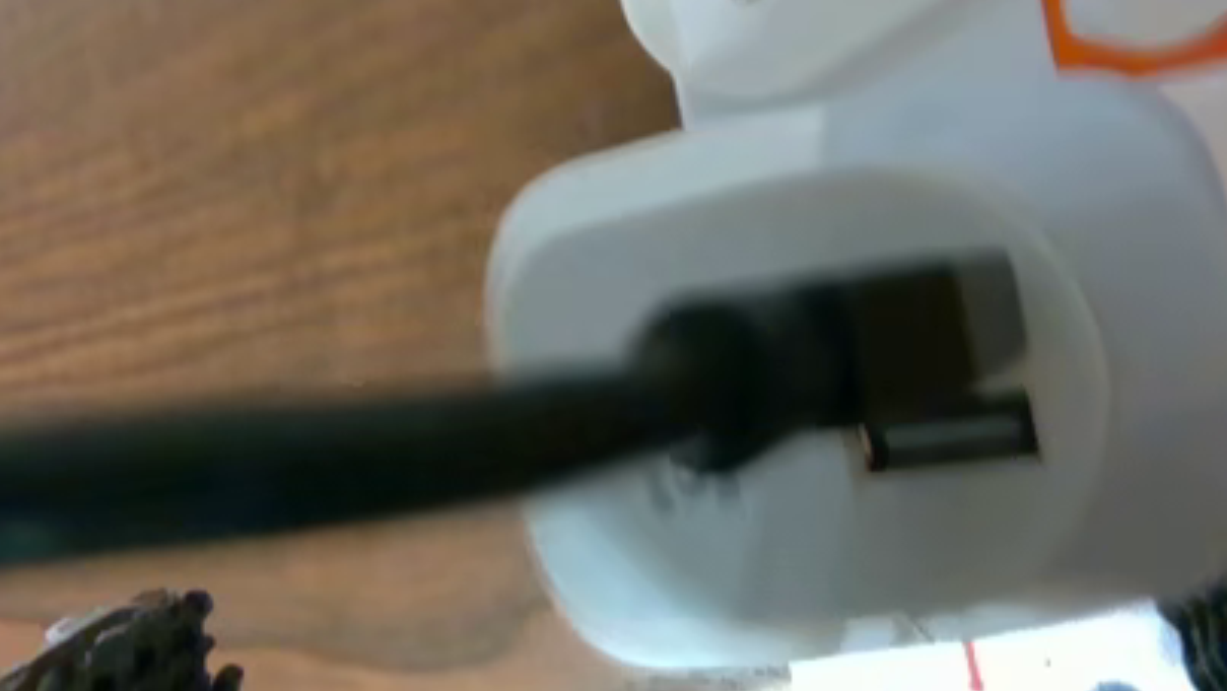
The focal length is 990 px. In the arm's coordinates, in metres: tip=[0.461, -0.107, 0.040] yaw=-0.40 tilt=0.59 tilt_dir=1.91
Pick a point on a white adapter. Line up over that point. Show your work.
White adapter: pixel (829, 552)
Where the gripper would land: (658, 647)
Offset right in the image ~ 0.018 m
Offset up in the image ~ 0.013 m
Image right, in the arm's axes = (cos(yaw), sin(yaw)) = (cos(-0.40), sin(-0.40)) = (0.921, -0.389)
Image up, in the arm's axes = (-sin(yaw), cos(yaw)) = (0.389, 0.921)
Move = offset right * image right + offset up * image up = 0.018 * (0.921, -0.389) + 0.013 * (0.389, 0.921) = (0.022, 0.005) m
New position = tip + move = (0.461, -0.107) + (0.022, 0.005) = (0.483, -0.102) m
Distance to move = sqrt(0.022**2 + 0.005**2) = 0.023 m
Lined up before moving (within 0.02 m)? 0.023 >= 0.02, so no
